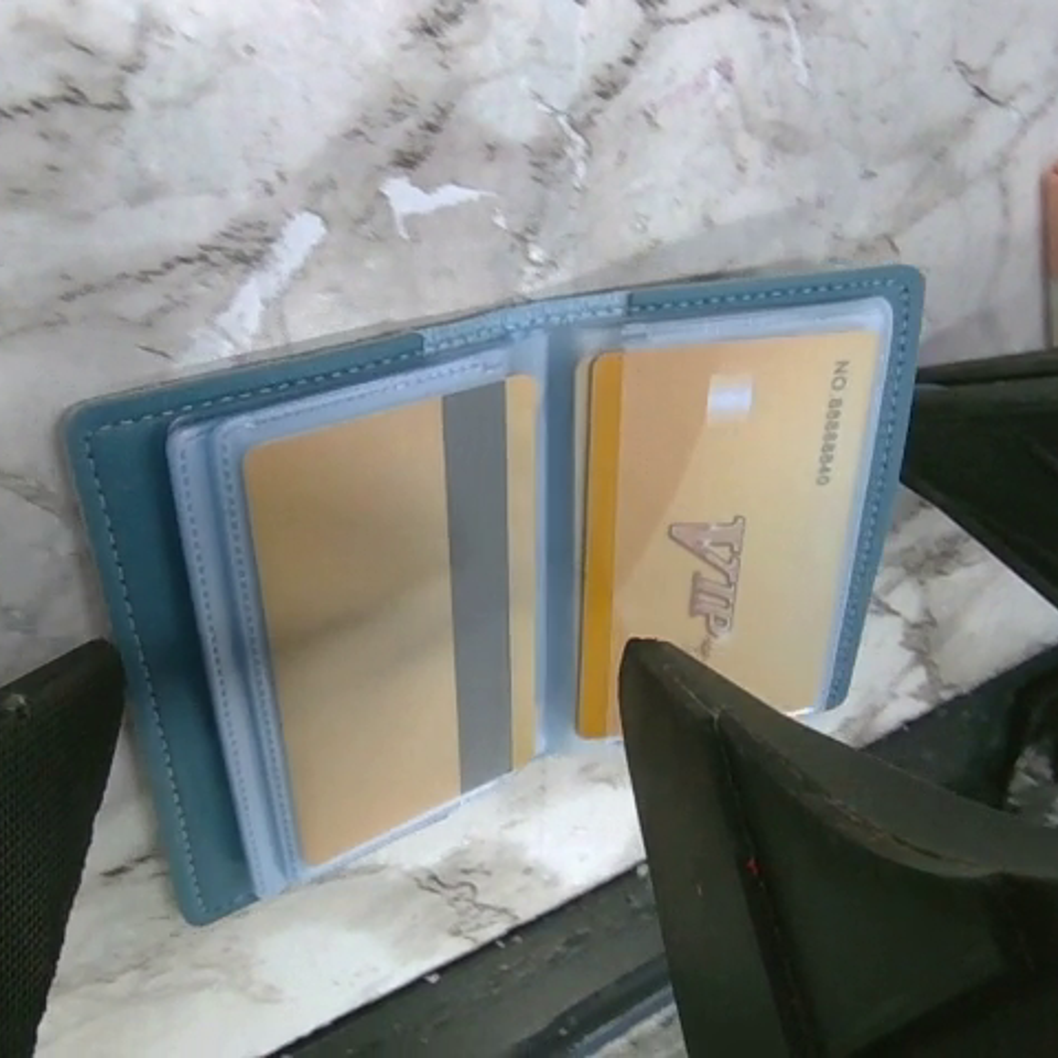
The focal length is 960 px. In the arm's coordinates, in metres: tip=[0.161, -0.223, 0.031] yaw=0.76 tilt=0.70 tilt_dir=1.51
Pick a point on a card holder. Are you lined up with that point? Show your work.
Card holder: pixel (397, 512)
Where the gripper would land if lowered vertically: (330, 624)
Offset right in the picture: about 0.014 m
Offset up in the picture: about 0.017 m
Picture right, in the arm's axes = (cos(yaw), sin(yaw)) = (cos(0.76), sin(0.76)) = (0.725, 0.689)
Picture up, in the arm's axes = (-sin(yaw), cos(yaw)) = (-0.689, 0.725)
Move = offset right * picture right + offset up * picture up = 0.014 * (0.725, 0.689) + 0.017 * (-0.689, 0.725) = (-0.002, 0.022) m
Goal = tip + move = (0.161, -0.223) + (-0.002, 0.022) = (0.159, -0.201) m
Length of the move = sqrt((-0.002)^2 + 0.022^2) = 0.022 m
Lined up (within 0.02 m)? 0.022 >= 0.02, so no
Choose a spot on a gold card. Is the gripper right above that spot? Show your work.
Gold card: pixel (728, 419)
Where the gripper would land if lowered vertically: (330, 624)
Offset right in the picture: about 0.077 m
Offset up in the picture: about 0.026 m
Picture right, in the arm's axes = (cos(yaw), sin(yaw)) = (cos(0.76), sin(0.76)) = (0.725, 0.689)
Picture up, in the arm's axes = (-sin(yaw), cos(yaw)) = (-0.689, 0.725)
Move = offset right * picture right + offset up * picture up = 0.077 * (0.725, 0.689) + 0.026 * (-0.689, 0.725) = (0.038, 0.072) m
Goal = tip + move = (0.161, -0.223) + (0.038, 0.072) = (0.199, -0.151) m
Length of the move = sqrt(0.038^2 + 0.072^2) = 0.081 m
Lined up (within 0.02 m)? 0.081 >= 0.02, so no
